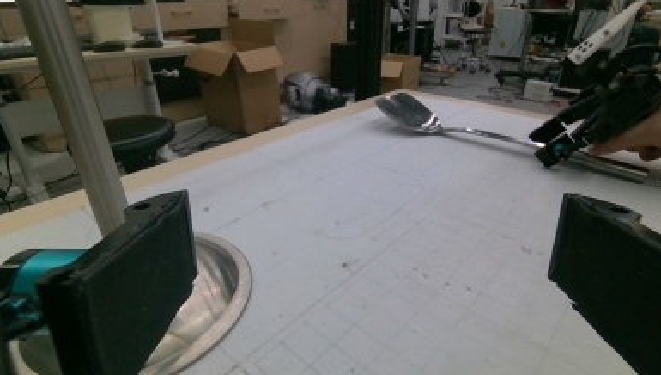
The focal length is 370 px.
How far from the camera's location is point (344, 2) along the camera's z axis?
3291 millimetres

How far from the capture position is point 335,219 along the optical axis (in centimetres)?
33.9

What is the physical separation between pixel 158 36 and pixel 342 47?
1.837 meters

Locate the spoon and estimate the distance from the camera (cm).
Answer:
(411,114), 55.0 cm

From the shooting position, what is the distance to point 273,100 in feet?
7.744

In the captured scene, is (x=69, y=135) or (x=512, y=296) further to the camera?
(x=512, y=296)

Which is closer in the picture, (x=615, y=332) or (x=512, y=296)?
(x=615, y=332)

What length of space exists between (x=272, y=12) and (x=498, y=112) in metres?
2.522

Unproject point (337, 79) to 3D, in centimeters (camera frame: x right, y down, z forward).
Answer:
(6.0, -93.2, 321.8)

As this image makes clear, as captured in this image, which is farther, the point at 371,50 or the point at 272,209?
the point at 371,50

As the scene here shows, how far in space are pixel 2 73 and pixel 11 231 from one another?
3.857 feet

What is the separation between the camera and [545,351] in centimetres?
21.0

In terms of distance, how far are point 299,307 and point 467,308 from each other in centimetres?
10.9

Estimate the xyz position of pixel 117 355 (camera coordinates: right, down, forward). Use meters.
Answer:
(-0.035, 0.028, 0.061)

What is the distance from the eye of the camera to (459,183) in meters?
0.402

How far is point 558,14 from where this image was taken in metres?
3.746

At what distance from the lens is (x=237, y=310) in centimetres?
23.6

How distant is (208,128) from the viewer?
2490 mm
